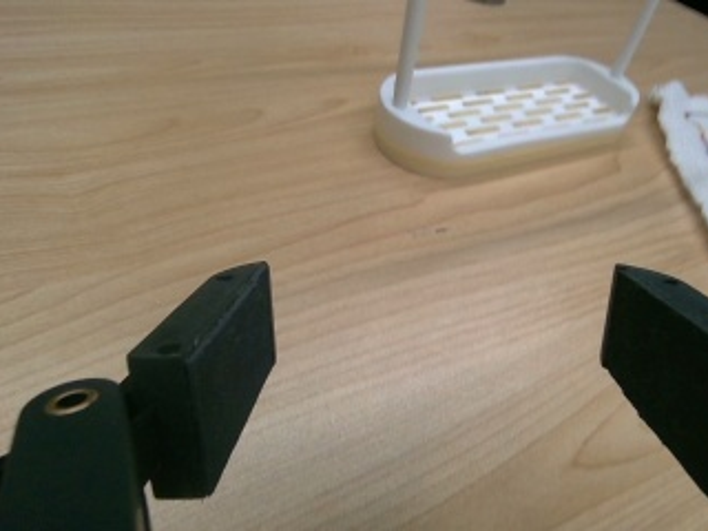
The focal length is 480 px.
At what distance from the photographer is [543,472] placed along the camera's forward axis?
14.3 cm

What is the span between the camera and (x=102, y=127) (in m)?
0.244

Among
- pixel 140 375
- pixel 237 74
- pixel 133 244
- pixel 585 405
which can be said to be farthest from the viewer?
pixel 237 74

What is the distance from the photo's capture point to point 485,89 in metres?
0.283

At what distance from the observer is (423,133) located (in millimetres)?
224

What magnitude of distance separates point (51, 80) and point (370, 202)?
18.7 centimetres

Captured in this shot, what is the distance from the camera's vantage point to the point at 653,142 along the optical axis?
0.285 meters

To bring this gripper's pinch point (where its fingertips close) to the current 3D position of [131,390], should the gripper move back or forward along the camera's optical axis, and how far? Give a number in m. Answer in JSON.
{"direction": "back", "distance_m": 0.044}

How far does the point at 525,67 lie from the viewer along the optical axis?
28.7 centimetres

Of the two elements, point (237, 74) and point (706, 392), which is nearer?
point (706, 392)

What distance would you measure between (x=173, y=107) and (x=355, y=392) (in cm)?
18.8

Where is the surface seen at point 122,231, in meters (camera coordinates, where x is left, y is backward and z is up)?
(0.091, -0.197, 0.014)

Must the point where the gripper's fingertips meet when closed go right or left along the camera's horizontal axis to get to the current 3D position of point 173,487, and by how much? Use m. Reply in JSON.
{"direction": "left", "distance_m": 0.045}

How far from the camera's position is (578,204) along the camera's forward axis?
23.5cm

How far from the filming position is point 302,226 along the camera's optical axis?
0.208 metres

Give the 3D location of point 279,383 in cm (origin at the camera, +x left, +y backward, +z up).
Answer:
(2.3, -15.7, -3.8)

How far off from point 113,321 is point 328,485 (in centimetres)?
9.1

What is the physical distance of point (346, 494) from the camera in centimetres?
13.6

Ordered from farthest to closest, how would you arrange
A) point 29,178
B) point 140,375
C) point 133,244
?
point 29,178 > point 133,244 > point 140,375

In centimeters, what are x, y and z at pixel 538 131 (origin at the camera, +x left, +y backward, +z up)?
(-10.0, -25.1, 7.2)

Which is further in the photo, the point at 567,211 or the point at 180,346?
the point at 567,211

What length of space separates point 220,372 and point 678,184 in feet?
0.916

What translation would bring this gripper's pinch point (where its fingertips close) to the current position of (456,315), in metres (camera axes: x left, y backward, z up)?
(-0.020, -0.069, -0.012)

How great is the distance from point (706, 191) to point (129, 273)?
11.13 inches

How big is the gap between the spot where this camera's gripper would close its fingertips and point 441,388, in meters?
0.060

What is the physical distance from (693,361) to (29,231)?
0.712 ft

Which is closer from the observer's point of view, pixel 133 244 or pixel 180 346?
pixel 180 346
